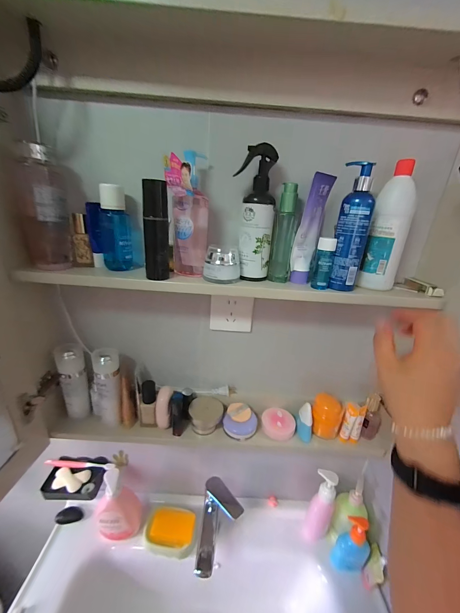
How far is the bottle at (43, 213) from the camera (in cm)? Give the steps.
Endpoints: (33, 143), (52, 270)
Real span ≈ 20.6 cm
Apparent span = sqrt((52 - 33)^2 + (270 - 143)^2) = 128 px
Focal length ≈ 250 px
Depth = focal length * real span / apparent span = 250 * 20.6 / 128 = 40.2 cm
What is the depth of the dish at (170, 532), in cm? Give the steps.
Endpoints: (144, 531), (195, 531)
Real span ≈ 13.3 cm
Apparent span = 195 - 144 = 51 px
Depth = focal length * real span / apparent span = 250 * 13.3 / 51 = 65.2 cm
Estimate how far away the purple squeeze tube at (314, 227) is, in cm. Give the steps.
Endpoints: (325, 173), (294, 284)
Real span ≈ 19.4 cm
Apparent span = sqrt((325 - 294)^2 + (284 - 173)^2) = 115 px
Depth = focal length * real span / apparent span = 250 * 19.4 / 115 = 42.2 cm
